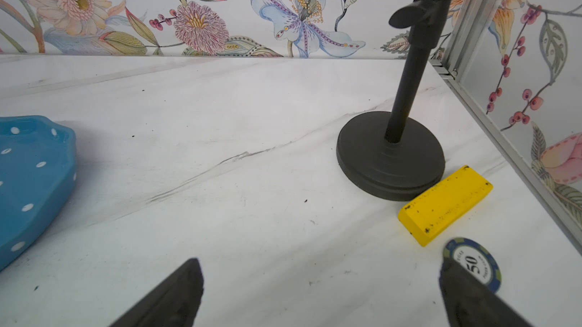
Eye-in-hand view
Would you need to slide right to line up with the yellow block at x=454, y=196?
yep

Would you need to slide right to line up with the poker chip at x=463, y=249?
yep

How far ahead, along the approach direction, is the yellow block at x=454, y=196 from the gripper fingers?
11cm

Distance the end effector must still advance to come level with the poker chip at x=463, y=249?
7cm

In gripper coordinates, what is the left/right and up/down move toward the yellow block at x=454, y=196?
right by 12cm / down by 5cm

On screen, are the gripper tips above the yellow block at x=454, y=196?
nope

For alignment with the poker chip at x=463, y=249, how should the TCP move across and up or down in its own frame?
right by 11cm / down by 7cm

